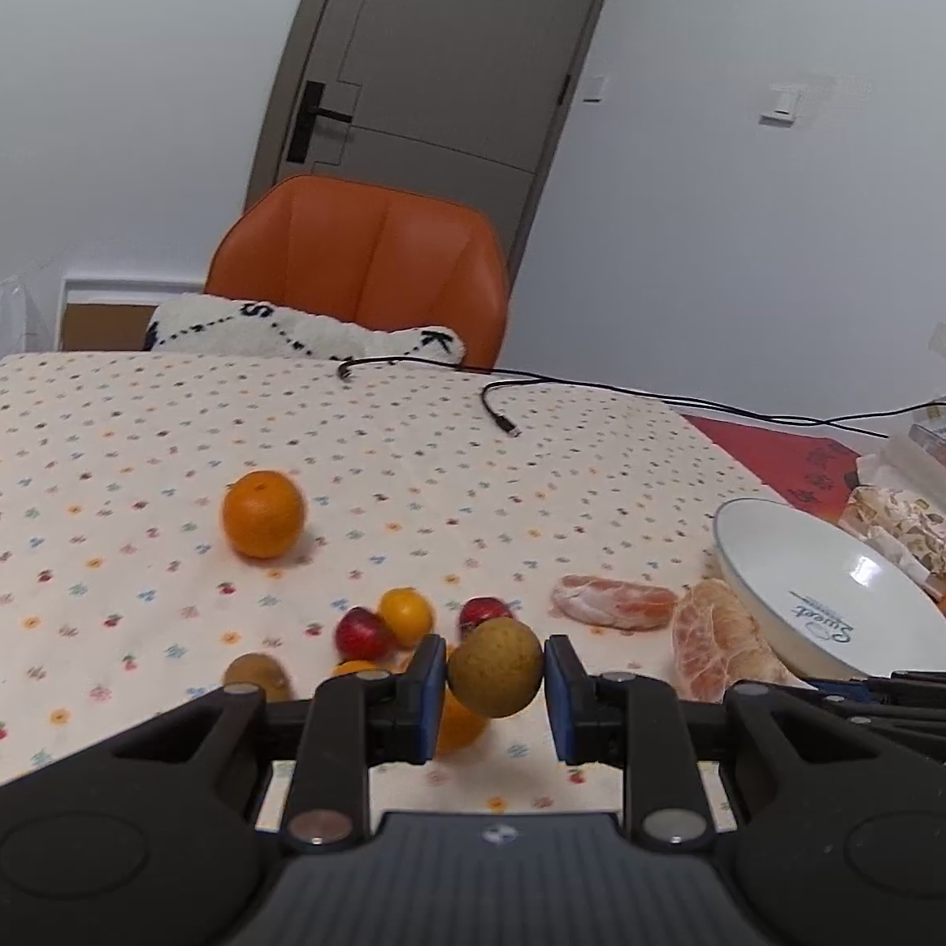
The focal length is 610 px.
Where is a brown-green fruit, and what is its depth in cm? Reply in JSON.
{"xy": [496, 666], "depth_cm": 14.7}
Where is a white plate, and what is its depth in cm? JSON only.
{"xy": [831, 603], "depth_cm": 39.6}
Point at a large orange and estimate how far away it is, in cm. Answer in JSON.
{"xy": [262, 515], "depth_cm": 26.3}
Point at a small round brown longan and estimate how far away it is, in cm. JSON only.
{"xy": [258, 669], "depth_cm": 19.4}
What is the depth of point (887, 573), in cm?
40.8
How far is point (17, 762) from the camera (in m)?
0.141
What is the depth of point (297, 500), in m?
0.276
